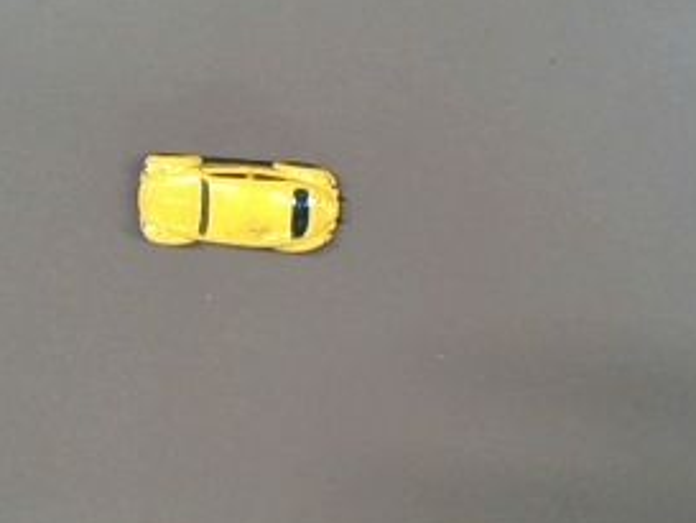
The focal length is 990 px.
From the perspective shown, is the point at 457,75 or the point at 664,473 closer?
the point at 457,75

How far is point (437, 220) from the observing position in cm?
54.0

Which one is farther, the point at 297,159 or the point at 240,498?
the point at 240,498

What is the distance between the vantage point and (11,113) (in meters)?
0.523

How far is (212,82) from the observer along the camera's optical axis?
0.523 m

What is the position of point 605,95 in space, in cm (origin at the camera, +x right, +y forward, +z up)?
(13.4, 52.8, 8.7)

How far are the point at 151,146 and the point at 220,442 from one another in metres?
0.173

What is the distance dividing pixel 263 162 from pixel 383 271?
89 millimetres

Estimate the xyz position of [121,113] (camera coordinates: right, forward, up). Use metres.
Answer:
(-0.122, 0.525, 0.079)

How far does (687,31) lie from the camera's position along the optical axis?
0.523 m

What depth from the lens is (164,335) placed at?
21.65 inches

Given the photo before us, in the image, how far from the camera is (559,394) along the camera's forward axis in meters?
0.561

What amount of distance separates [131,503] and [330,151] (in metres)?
0.236

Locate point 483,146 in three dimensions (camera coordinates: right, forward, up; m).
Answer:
(0.071, 0.533, 0.061)

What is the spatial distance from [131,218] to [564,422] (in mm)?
268

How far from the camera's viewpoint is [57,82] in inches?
20.51

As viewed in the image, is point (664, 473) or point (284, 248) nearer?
point (284, 248)

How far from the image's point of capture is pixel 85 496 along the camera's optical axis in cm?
56.9

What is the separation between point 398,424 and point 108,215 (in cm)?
20.1

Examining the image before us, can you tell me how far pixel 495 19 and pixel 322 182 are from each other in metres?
0.123

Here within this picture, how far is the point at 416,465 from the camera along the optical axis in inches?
22.36
